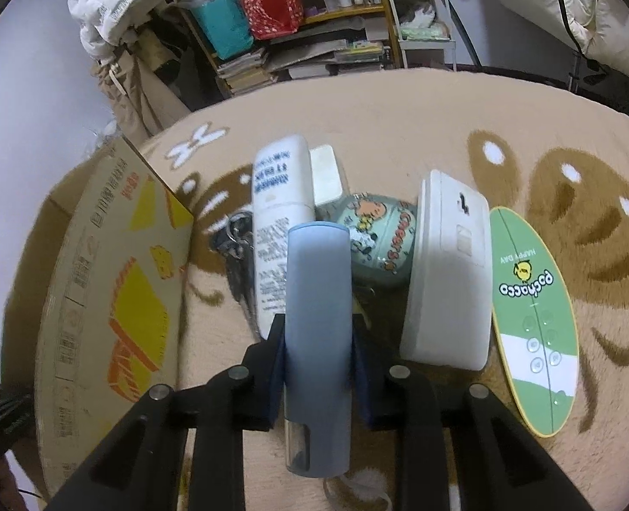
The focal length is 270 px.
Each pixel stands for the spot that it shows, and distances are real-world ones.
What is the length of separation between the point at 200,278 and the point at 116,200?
90mm

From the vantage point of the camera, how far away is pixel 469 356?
0.348ft

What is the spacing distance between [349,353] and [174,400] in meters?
0.065

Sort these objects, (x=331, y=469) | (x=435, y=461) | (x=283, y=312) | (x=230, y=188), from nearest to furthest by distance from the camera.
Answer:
(x=435, y=461)
(x=331, y=469)
(x=283, y=312)
(x=230, y=188)

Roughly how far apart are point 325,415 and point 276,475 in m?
0.076

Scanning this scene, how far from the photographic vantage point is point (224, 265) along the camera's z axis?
194mm

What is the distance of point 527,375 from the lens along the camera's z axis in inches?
3.67

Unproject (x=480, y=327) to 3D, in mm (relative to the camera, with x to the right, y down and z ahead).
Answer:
(83, 36, 111)

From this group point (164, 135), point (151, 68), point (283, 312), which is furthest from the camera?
point (151, 68)

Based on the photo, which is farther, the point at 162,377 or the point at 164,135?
the point at 164,135

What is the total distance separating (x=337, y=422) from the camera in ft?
0.291

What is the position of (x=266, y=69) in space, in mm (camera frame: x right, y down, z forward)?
(-184, -696, 807)

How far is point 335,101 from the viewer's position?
26.4 cm

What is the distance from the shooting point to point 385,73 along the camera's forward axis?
0.280m

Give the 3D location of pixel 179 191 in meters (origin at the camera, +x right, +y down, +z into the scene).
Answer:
(-0.148, -0.070, 0.258)

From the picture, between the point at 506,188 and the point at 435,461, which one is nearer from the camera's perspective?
the point at 435,461

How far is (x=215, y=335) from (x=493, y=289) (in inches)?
6.97

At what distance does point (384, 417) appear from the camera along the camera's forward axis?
0.062 m

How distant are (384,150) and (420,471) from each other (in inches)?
8.41

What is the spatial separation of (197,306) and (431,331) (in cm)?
16.1

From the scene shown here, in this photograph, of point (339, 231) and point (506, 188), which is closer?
point (339, 231)

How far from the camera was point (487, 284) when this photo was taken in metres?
0.120

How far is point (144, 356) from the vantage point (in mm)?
136
